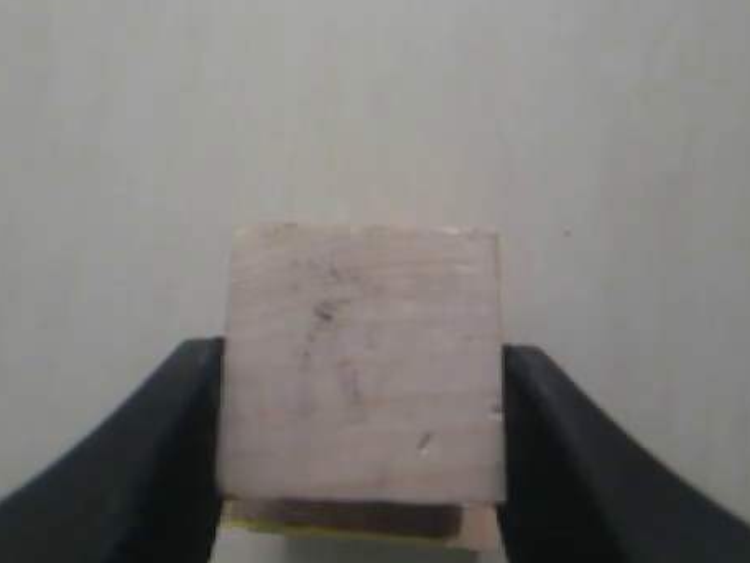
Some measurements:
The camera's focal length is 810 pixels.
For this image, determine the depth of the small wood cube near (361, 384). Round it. Looks like 10 cm.
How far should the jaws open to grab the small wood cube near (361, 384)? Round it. Probably around 4 cm.
